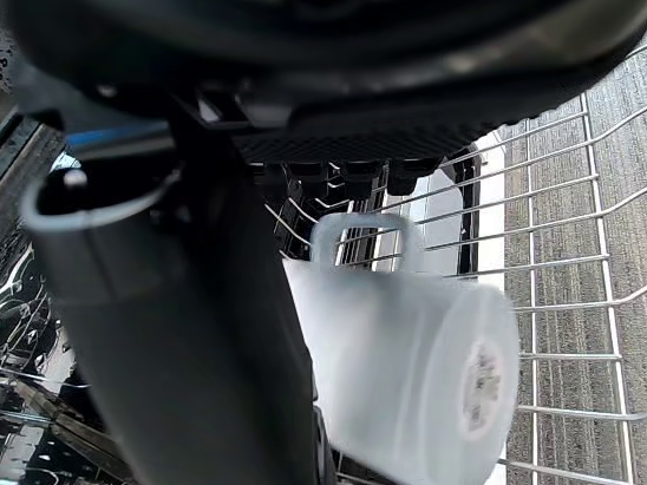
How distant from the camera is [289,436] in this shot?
7.0cm

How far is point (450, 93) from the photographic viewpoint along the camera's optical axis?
5.9 cm

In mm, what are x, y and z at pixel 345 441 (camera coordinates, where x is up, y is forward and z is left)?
(-63, 110, -7)

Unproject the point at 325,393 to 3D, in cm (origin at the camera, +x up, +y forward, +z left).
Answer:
(-5.1, 11.9, 0.0)

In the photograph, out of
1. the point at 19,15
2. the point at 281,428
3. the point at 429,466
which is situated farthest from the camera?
the point at 429,466

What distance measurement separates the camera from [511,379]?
123mm

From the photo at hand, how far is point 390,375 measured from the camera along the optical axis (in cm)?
11.0

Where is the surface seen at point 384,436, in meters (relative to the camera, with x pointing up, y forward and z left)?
(-0.059, 0.106, -0.018)

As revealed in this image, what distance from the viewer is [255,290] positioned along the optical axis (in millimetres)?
63

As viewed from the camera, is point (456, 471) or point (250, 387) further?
point (456, 471)

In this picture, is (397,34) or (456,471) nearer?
(397,34)

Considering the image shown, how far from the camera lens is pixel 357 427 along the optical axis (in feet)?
0.359

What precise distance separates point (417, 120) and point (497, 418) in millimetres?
109

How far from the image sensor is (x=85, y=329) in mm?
53

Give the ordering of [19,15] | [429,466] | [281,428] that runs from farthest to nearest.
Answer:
[429,466]
[281,428]
[19,15]

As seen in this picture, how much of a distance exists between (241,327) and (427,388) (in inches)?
2.81

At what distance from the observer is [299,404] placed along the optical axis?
0.073 metres

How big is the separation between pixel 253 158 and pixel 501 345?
0.102 metres

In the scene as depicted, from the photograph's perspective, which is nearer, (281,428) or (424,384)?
(281,428)

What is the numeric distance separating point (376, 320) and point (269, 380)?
61 millimetres

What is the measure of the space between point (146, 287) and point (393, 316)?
0.084m

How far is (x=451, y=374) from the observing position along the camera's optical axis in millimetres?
110

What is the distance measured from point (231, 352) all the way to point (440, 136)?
0.060 m
